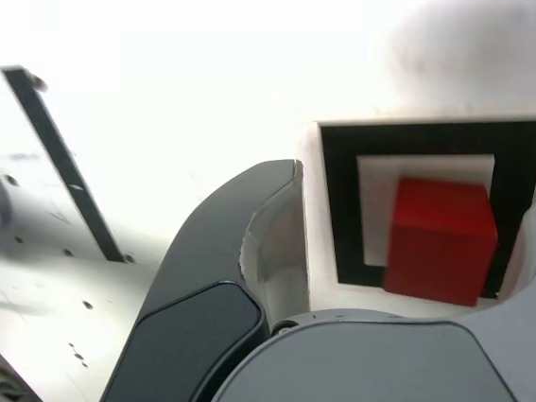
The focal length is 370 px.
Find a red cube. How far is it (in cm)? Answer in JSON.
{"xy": [443, 235], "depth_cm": 14.8}
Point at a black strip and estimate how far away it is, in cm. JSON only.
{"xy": [16, 77], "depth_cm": 21.8}
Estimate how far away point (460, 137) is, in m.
0.16
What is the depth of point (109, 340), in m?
0.37
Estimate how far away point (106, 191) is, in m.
0.25
